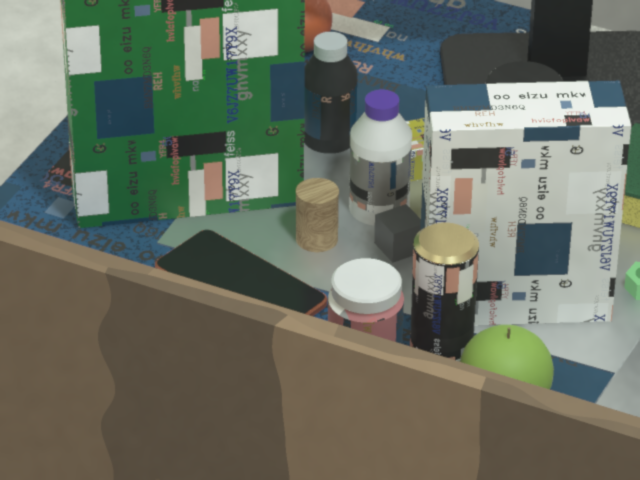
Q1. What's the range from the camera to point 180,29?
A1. 2.23 m

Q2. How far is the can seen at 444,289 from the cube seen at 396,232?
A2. 0.18 m

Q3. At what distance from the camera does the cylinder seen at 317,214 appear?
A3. 2.30 m

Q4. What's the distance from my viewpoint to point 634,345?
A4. 2.21 m

